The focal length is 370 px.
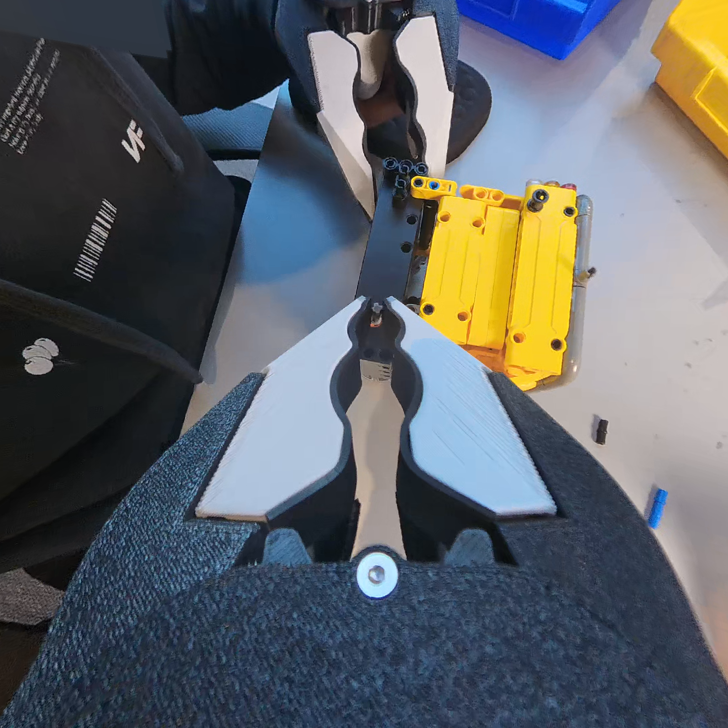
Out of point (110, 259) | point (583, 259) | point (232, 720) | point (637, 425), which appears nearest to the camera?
point (232, 720)

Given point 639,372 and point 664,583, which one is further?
point 639,372

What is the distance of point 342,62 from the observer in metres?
0.187

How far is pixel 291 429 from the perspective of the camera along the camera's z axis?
8.1cm

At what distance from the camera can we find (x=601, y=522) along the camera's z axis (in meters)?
0.062

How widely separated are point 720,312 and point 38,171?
0.428m

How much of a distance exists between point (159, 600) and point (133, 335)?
0.620 ft

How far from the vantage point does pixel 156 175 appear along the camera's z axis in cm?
23.0

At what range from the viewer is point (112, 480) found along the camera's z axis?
0.804 ft

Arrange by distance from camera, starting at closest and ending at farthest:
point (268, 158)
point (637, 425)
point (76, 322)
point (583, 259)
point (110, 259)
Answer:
1. point (583, 259)
2. point (76, 322)
3. point (110, 259)
4. point (637, 425)
5. point (268, 158)

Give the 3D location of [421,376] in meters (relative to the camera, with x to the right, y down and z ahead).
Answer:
(0.015, 0.003, 0.095)

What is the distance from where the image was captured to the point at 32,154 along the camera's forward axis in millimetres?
173

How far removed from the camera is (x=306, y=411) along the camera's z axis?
0.085 meters

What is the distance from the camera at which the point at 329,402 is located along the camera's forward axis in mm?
88

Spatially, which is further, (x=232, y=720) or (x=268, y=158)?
(x=268, y=158)

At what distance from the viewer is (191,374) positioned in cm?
25.7

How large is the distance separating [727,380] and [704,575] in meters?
0.127

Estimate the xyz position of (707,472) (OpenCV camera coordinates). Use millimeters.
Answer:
(220, 69, 230)

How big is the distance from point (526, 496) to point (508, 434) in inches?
0.56

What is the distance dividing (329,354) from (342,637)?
65 mm

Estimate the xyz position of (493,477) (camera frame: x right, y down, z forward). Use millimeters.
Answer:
(25, 21, 70)

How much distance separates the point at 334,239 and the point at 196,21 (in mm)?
198

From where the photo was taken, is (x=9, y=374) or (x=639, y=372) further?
(x=639, y=372)
